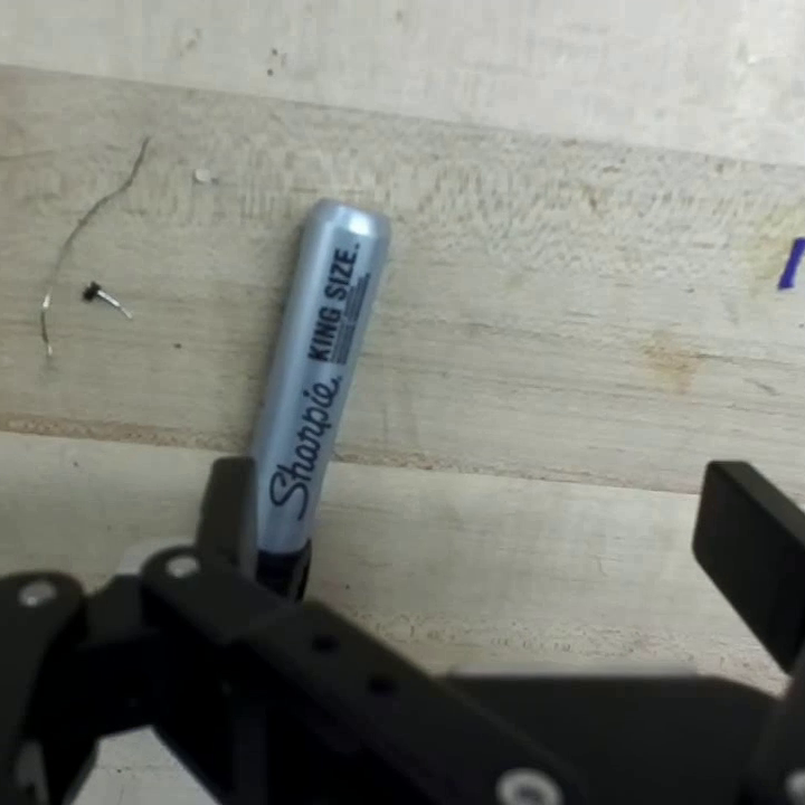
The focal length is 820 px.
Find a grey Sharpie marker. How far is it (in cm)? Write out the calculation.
Location: (348, 233)
Endpoints: (268, 388), (344, 406)
Apparent span = √((344 − 268)² + (406 − 388)²) = 78 px
Real span ≈ 1.9 cm
Distance = focal length × real span / apparent span = 820 × 1.9 / 78 = 20.0 cm
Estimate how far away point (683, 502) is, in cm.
23.9
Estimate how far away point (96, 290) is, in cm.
20.9
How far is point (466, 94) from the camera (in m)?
0.20
